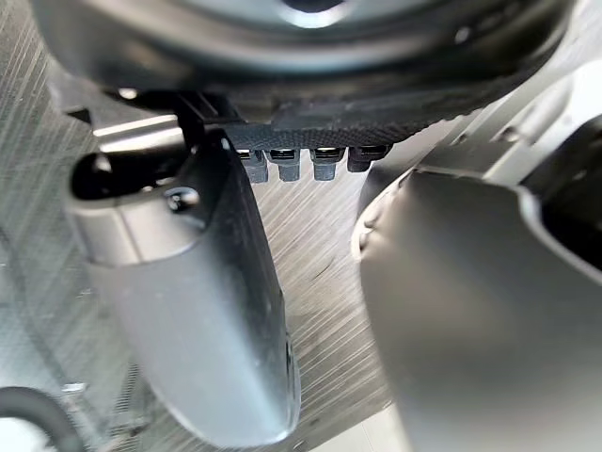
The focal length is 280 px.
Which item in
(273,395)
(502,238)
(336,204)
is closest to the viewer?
(273,395)

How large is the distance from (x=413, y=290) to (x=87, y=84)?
15.0 centimetres

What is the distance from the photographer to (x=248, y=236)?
6.3 cm

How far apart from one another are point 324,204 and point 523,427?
1.806ft

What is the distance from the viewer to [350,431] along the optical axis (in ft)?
2.43

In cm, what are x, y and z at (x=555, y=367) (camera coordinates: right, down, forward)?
(8.1, 4.5, 9.1)

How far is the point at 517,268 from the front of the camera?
12.4cm

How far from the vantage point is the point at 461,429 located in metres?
0.10

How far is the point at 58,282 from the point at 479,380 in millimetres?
1028

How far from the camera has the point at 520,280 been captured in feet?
0.39

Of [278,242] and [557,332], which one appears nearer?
[557,332]

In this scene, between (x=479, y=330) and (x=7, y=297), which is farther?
(x=7, y=297)

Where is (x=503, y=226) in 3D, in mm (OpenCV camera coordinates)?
(102, -1, 147)

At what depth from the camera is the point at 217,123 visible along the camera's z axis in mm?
66

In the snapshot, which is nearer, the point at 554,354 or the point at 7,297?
the point at 554,354

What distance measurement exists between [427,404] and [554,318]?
5.7 cm

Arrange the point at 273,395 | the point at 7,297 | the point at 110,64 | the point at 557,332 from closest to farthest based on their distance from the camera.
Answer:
1. the point at 110,64
2. the point at 273,395
3. the point at 557,332
4. the point at 7,297

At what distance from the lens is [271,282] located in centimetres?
7.5

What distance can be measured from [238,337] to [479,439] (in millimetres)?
90

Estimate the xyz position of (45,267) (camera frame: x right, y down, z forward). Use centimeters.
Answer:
(-72.8, 10.9, 78.6)

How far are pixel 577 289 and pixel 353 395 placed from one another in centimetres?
76.4

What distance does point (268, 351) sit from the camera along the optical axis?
71 mm

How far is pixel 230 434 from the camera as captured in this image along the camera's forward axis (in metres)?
0.07
